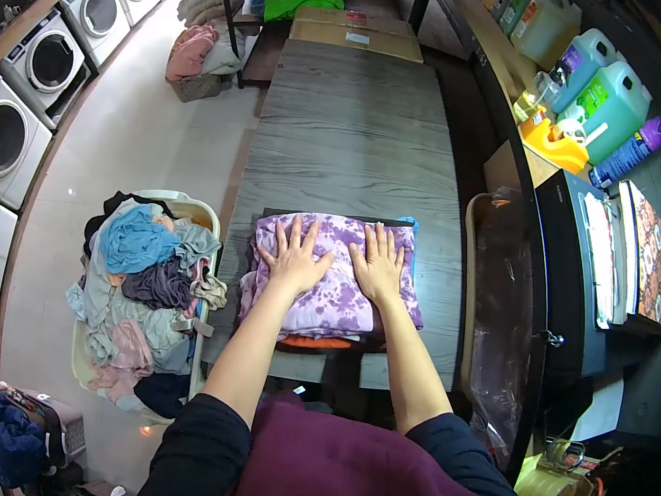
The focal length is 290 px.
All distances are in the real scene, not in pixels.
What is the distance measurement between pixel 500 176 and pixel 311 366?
102.9cm

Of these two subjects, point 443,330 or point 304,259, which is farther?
point 443,330

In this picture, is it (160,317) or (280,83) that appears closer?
(160,317)

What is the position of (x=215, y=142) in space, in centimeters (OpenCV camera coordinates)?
(-62.0, -59.7, 145.7)

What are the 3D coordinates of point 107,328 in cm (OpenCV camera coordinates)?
(-48.3, 17.8, 48.5)

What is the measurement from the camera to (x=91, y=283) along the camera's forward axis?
49.2 cm

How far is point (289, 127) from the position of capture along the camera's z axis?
0.72m

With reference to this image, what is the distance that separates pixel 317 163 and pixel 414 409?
1.928ft

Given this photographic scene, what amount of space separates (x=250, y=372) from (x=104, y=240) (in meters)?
0.46

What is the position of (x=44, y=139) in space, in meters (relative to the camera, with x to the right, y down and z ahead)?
(-1.817, -0.751, 1.101)

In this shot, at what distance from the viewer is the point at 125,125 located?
1.40m

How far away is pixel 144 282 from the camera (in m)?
0.51

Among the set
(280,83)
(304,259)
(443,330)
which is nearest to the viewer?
(304,259)

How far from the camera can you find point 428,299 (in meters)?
0.66

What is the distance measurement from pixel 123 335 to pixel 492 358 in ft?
2.94

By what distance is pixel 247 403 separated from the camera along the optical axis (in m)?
0.30

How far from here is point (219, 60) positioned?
1.26 metres

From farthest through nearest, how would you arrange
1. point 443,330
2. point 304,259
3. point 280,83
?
point 280,83, point 443,330, point 304,259

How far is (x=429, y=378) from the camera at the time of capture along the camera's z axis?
369 millimetres

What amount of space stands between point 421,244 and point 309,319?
366 millimetres

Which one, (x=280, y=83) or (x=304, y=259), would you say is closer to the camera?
(x=304, y=259)

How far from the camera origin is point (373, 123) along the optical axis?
0.77 m

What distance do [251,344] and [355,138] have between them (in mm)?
608
